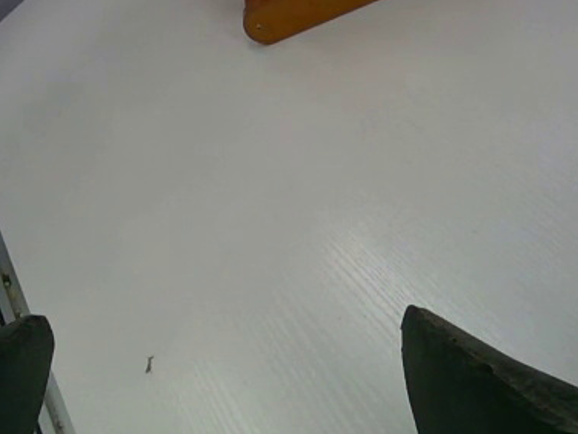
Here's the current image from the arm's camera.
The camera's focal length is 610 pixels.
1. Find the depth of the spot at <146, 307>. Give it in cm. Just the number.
43.2
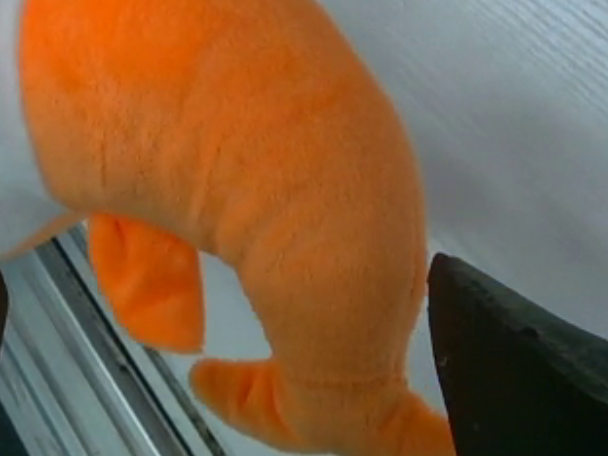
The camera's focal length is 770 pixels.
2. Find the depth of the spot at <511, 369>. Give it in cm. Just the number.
10.4
